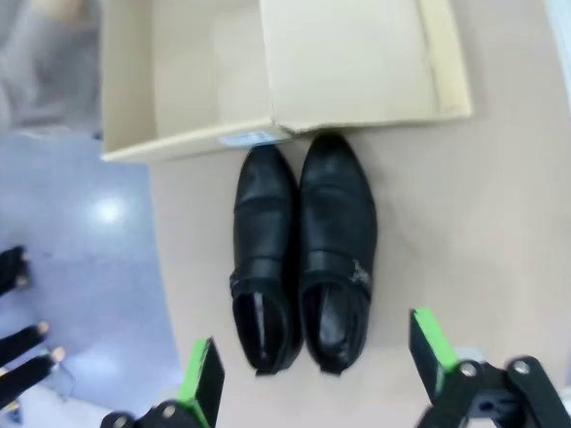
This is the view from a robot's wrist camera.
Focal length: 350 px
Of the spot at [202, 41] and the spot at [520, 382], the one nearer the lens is the spot at [520, 382].
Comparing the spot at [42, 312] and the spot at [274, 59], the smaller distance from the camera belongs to the spot at [274, 59].
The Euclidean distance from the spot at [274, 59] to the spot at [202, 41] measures 0.204 metres.
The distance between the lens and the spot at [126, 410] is 1.770 metres.
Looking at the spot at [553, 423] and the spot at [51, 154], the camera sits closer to the spot at [553, 423].
